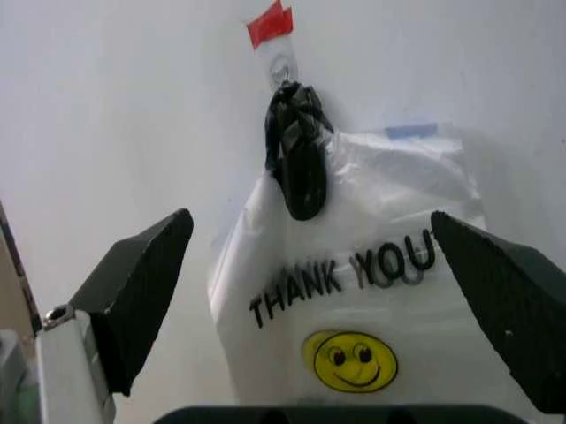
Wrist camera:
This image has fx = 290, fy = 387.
Seen from the camera, the spot at 437,283 lies at a depth of 27.1 cm.
By my estimate, the spot at 467,341 is 26.8 cm from the camera.
The camera is separated from the spot at 386,299 by 30.6 cm.
